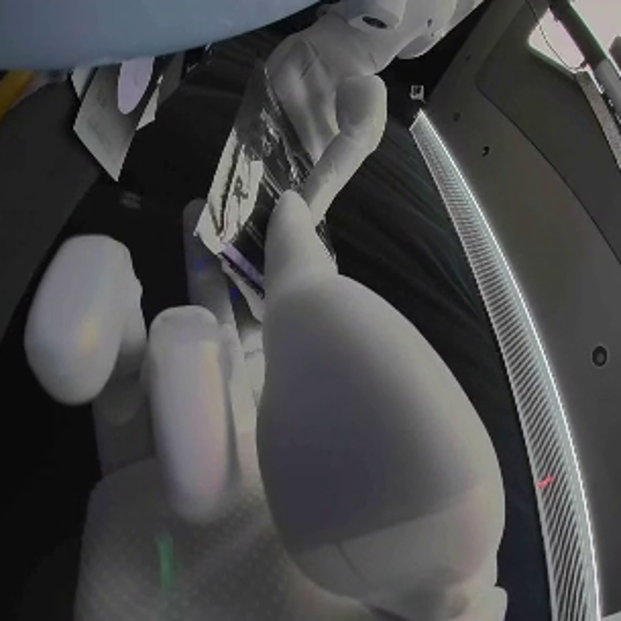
Query: Would the spot at pixel (418, 172) be farther from the viewpoint than the spot at pixel (518, 198)? Return a boolean.
Result: true
Query: The spot at pixel (155, 269) is how far from the camera, in centimetres? Use a full sentence.
Result: Seen from the camera, the spot at pixel (155, 269) lies at a depth of 56.7cm.
Query: Depth to the spot at pixel (336, 216), please. Answer in centimetres. Use a full sentence.
Result: The depth of the spot at pixel (336, 216) is 101.8cm.
Query: Which is at less depth: the spot at pixel (540, 271) or the spot at pixel (453, 159)? Use a full sentence.
Result: Weighing the spot at pixel (540, 271) against the spot at pixel (453, 159) for camera distance, the nearer is the spot at pixel (540, 271).
Query: What's the camera's distance to the spot at pixel (161, 131), in centimetres? Use a full sentence.
Result: The image puts the spot at pixel (161, 131) at a depth of 74.8cm.
Query: Distance from the spot at pixel (540, 271) to the spot at pixel (161, 131), in centimetres? Use a full sentence.
Result: The real-world distance between the spot at pixel (161, 131) and the spot at pixel (540, 271) is approximately 180.0cm.
Query: Could you work out the distance between the spot at pixel (418, 172) and the spot at pixel (518, 198), in centimetres? Use a full sentence.
Result: The distance separating the spot at pixel (418, 172) and the spot at pixel (518, 198) is roughly 72.7cm.
